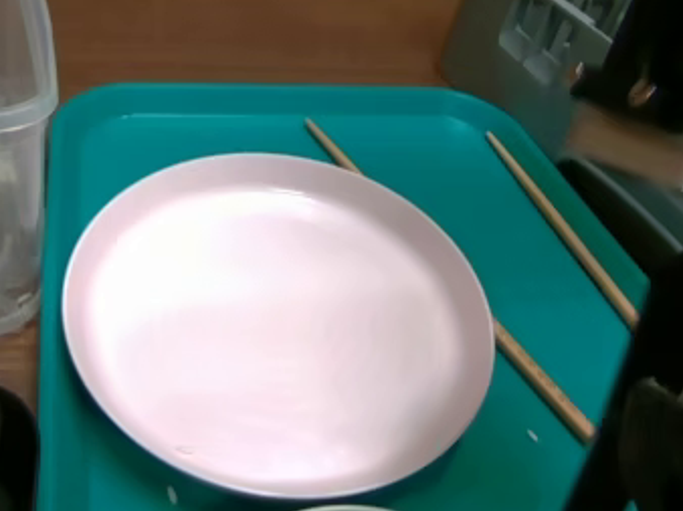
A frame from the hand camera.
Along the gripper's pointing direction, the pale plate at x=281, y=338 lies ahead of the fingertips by 154 mm.
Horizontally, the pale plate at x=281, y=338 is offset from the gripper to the left.
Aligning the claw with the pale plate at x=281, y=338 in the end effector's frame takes 13 mm left and 120 mm down.
